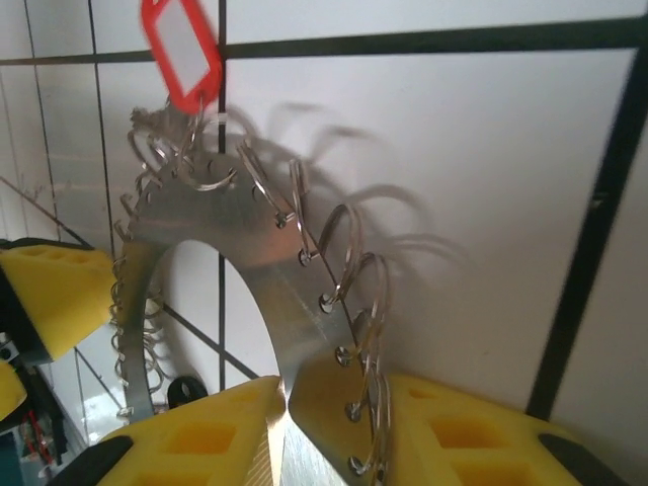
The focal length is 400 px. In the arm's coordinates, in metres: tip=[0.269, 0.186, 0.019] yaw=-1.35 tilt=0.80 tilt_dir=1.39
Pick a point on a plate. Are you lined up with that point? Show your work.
Plate: at (304, 294)
Spot straight below the gripper: (332, 394)
Offset right in the image ~ -0.009 m
Offset up in the image ~ 0.023 m
Image right, in the arm's axes = (cos(yaw), sin(yaw)) = (cos(-1.35), sin(-1.35)) = (0.219, -0.976)
Image up, in the arm's axes = (-sin(yaw), cos(yaw)) = (0.976, 0.219)
Move = offset right * image right + offset up * image up = -0.009 * (0.219, -0.976) + 0.023 * (0.976, 0.219) = (0.020, 0.014) m
Target = tip + move = (0.269, 0.186) + (0.020, 0.014) = (0.289, 0.200) m
Length of the move = sqrt(0.020**2 + 0.014**2) = 0.024 m
Lined up (within 0.02 m)? 0.024 >= 0.02, so no
